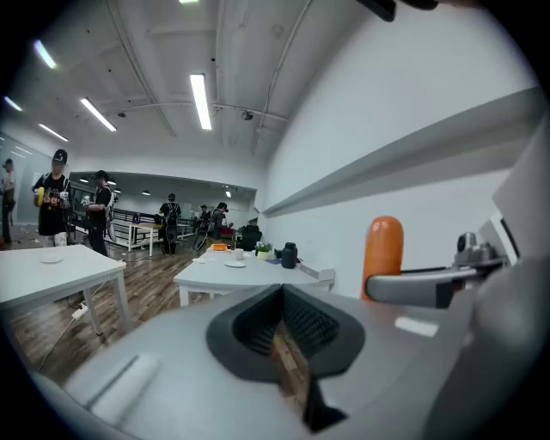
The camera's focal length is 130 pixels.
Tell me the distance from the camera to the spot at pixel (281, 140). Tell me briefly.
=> Maybe 7.4 feet.
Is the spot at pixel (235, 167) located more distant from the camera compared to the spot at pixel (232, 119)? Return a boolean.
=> True
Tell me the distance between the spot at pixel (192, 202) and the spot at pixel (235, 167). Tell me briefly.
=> The distance is about 9.6 feet.
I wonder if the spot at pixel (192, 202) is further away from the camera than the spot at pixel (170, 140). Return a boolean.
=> True
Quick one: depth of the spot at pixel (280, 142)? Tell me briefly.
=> Approximately 7.6 feet.
